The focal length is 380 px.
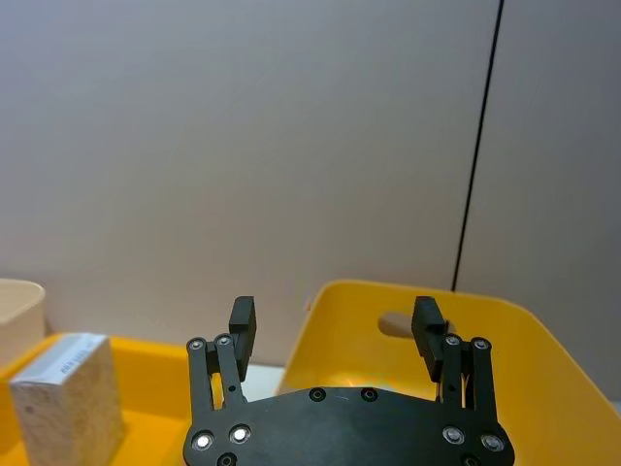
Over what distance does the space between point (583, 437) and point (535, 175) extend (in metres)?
0.227

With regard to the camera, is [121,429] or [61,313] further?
[61,313]

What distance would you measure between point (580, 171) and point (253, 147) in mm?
319

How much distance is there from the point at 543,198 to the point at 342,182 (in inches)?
7.88

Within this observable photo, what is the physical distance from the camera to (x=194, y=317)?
442 millimetres

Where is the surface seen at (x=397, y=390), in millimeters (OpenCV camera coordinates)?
(93, 172, 413)

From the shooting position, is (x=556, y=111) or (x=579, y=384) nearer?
(x=579, y=384)

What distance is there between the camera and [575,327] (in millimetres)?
408

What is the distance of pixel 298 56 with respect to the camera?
14.03 inches

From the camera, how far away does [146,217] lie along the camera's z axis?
0.412 meters

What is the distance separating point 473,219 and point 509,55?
0.155m

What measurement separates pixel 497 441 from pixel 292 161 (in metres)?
0.313

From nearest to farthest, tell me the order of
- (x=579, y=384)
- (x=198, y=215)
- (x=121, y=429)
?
(x=579, y=384), (x=121, y=429), (x=198, y=215)

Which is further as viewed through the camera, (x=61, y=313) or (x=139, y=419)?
(x=61, y=313)

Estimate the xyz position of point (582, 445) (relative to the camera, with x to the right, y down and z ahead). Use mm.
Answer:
(187, 147, 262)

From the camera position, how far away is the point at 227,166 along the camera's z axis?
1.278ft

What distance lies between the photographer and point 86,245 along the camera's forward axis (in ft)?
1.402

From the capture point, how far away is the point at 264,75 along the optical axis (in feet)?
1.191

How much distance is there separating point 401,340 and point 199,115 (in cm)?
31.2

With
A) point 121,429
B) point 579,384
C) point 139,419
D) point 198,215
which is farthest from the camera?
point 198,215

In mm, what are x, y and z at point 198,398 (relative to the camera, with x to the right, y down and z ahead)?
(-38, 55, 127)

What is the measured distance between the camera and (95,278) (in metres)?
0.439

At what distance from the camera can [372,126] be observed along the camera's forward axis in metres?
0.369
